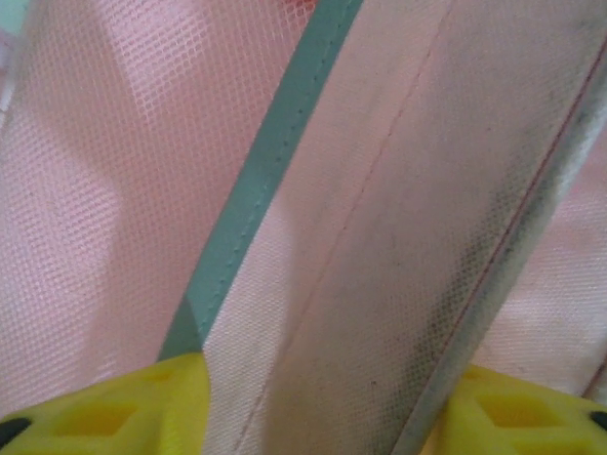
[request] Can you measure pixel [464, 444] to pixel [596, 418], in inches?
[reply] about 0.8 inches
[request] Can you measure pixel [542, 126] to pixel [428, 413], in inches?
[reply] about 2.3 inches
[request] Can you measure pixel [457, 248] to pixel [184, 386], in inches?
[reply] about 2.3 inches
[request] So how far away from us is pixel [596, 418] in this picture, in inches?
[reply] about 2.5 inches
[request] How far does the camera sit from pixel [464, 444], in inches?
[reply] about 2.5 inches
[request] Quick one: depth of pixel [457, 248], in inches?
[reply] about 3.1 inches
